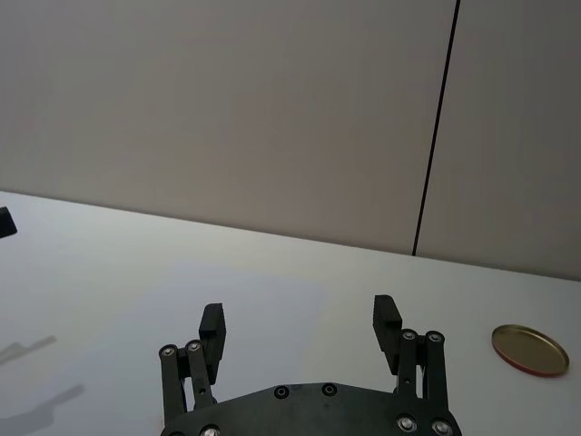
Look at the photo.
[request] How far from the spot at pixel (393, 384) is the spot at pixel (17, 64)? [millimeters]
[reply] I get 754 millimeters.
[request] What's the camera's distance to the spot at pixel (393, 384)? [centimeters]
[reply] Roughly 33.6 centimeters from the viewpoint.
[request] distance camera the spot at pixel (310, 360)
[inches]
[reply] 14.0 inches, roughly.
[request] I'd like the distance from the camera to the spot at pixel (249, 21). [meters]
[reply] I'd estimate 0.509 meters.
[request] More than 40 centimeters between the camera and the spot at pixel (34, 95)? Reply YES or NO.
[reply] YES.
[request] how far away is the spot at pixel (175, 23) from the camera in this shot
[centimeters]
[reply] Its depth is about 53.5 centimeters.
